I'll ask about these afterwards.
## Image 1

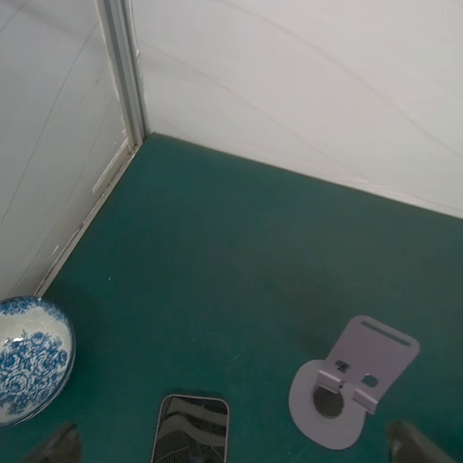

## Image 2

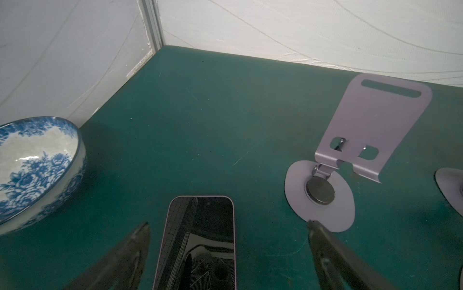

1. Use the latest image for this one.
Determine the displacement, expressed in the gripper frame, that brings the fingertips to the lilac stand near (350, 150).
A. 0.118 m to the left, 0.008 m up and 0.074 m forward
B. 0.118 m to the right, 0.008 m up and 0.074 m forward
B.
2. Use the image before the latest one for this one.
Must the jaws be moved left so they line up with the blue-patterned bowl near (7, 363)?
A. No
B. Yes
B.
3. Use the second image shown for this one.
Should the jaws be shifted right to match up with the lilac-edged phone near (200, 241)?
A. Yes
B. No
B.
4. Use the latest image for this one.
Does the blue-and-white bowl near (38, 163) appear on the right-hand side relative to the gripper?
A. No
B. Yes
A.
